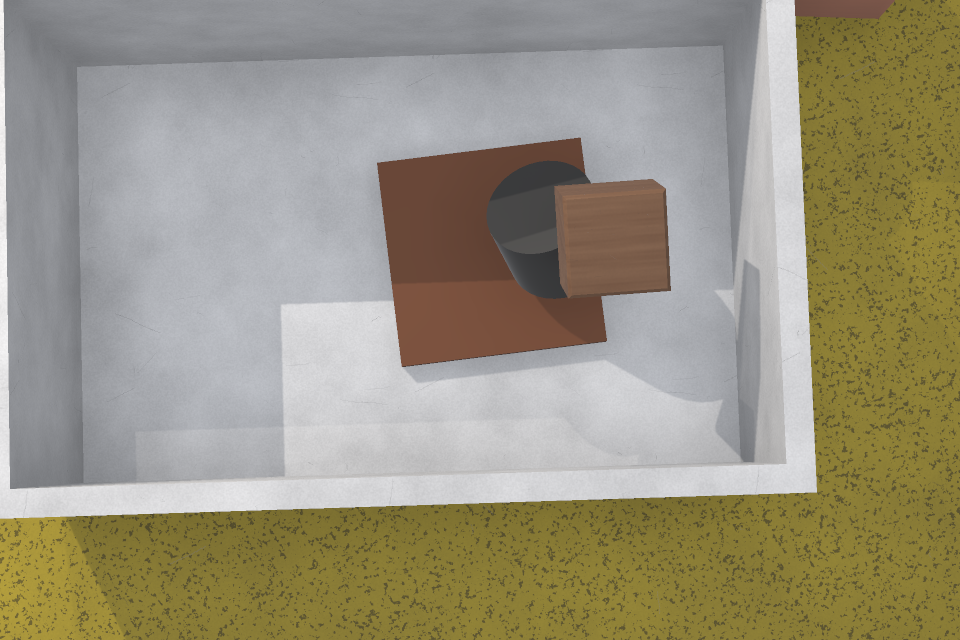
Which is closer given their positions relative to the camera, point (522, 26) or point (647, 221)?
point (647, 221)

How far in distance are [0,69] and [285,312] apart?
16.9 cm

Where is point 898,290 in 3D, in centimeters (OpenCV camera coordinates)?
(17.9, -1.3, 76.6)

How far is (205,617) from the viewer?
0.76 m

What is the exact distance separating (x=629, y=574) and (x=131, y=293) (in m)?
0.24

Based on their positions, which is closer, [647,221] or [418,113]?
[647,221]

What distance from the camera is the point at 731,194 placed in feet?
2.49

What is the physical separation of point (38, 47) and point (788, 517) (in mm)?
364

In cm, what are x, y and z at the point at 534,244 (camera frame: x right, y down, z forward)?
(2.2, -3.0, 70.9)

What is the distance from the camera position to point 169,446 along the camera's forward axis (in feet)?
2.49

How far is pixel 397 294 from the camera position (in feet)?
2.48

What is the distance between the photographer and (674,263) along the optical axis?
0.77 metres

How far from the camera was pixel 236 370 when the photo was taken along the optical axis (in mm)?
762

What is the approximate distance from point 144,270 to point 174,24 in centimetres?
11.6

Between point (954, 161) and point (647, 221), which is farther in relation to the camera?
point (954, 161)

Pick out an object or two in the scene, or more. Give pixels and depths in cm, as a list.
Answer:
- cube [612, 238]: 66.6 cm

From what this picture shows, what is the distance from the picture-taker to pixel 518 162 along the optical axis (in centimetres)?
76.1

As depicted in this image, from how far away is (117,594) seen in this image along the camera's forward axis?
75.9 cm
